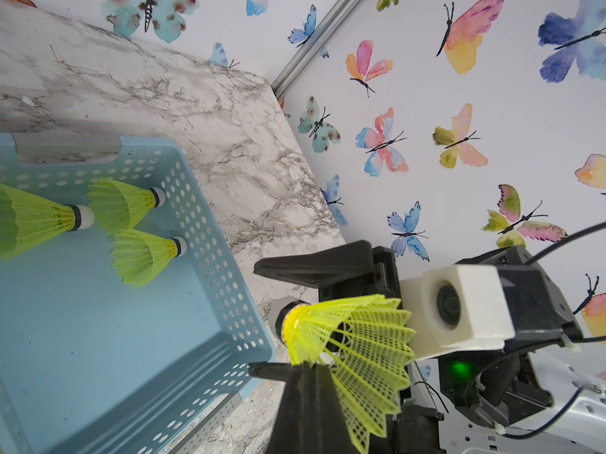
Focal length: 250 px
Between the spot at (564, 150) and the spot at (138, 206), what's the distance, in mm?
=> Approximately 705 mm.
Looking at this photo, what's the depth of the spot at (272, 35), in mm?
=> That's 603 mm.
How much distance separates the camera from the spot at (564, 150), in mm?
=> Its depth is about 467 mm.
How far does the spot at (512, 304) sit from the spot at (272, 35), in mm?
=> It comes to 686 mm.
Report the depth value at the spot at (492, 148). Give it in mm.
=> Estimated at 525 mm.
